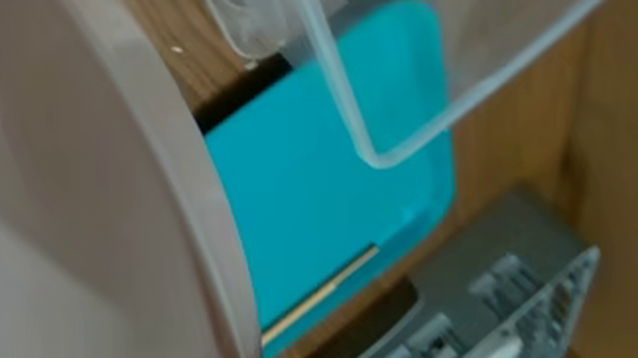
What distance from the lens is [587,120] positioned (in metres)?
0.68

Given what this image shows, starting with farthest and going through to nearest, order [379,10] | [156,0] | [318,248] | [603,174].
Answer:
[603,174]
[318,248]
[379,10]
[156,0]

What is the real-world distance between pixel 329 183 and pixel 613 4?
28.5 centimetres

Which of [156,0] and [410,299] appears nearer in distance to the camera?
[156,0]

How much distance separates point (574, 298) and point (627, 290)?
0.07 m

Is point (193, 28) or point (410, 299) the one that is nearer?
point (193, 28)

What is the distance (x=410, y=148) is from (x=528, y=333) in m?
0.66

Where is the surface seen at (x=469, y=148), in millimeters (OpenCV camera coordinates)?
(134, -28, 592)

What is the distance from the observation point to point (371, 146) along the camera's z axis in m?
0.26

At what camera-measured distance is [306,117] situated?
397 millimetres

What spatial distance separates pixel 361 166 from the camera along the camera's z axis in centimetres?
48.4

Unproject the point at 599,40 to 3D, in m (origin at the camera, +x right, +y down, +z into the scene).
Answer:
(0.246, -0.123, 0.589)

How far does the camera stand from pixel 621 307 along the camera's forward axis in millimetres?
906

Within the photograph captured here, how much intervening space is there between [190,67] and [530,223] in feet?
1.63

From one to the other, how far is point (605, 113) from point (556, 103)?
0.05m

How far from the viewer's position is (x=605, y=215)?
77.7 centimetres

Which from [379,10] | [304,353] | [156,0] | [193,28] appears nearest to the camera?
[156,0]

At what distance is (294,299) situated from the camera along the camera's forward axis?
0.56m

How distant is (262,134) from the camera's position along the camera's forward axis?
381mm

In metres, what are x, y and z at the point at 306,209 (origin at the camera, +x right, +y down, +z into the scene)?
(-0.011, 0.022, 0.475)

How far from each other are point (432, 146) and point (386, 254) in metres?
0.13

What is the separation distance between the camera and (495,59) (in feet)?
0.95
